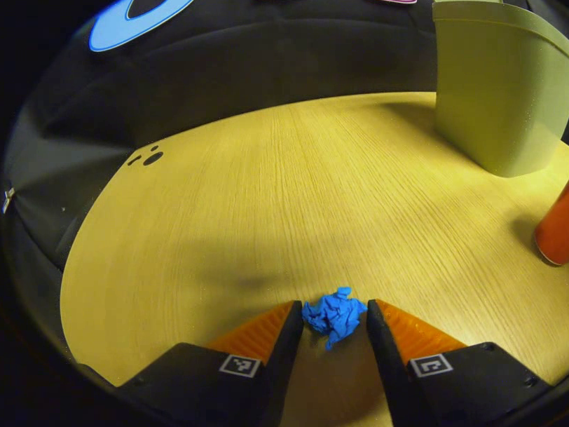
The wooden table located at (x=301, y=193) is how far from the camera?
25.0 cm
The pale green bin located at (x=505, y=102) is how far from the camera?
13.0 cm
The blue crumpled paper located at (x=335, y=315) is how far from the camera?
12.9 cm
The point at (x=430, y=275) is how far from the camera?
14.6 cm
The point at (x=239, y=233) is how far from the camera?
22.6 cm
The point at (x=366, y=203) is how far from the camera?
21.9 cm
